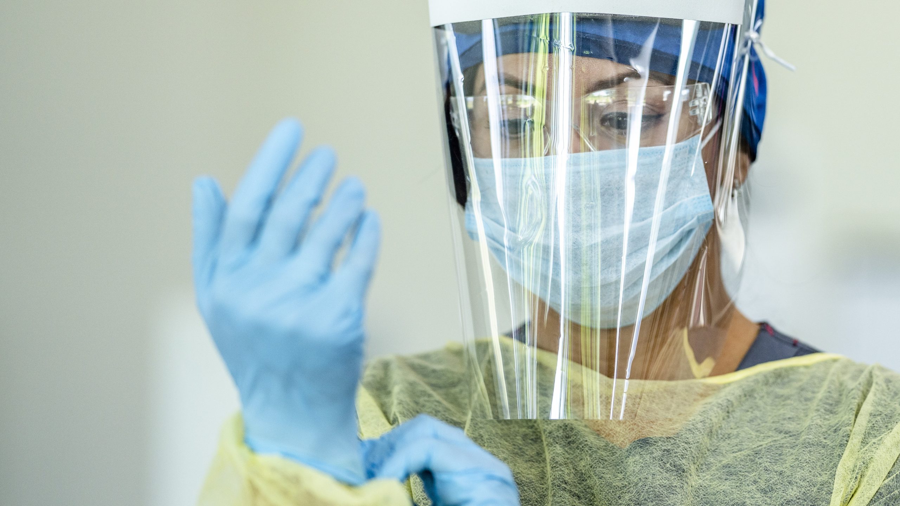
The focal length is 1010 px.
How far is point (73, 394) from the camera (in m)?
0.830
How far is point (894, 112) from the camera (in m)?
0.840
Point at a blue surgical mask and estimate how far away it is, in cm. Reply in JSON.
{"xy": [593, 228], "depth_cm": 58.7}
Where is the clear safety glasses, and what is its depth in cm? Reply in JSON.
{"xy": [587, 118], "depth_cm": 59.4}
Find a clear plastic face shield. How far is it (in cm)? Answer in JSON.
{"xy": [592, 207], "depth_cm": 58.8}
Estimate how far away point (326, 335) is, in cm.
44.3
